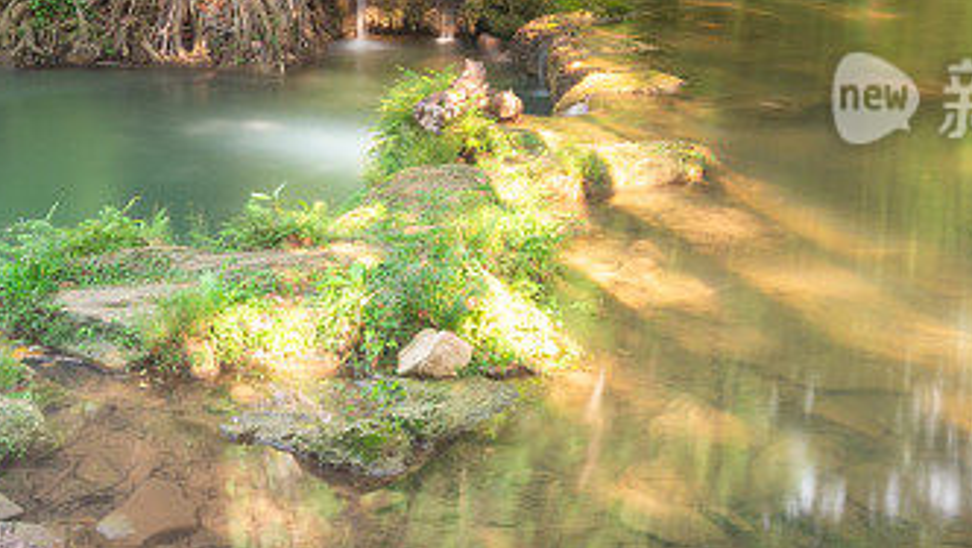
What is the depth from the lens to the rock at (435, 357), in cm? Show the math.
Opposite edges: (397, 355), (472, 355)
True span across the view ≈ 31.7 cm
Apparent span = 472 − 397 = 75 px
Focal length ≈ 1420 px
Distance from the camera = focal length × true span / apparent span = 1420 × 31.7 / 75 = 600.2 cm
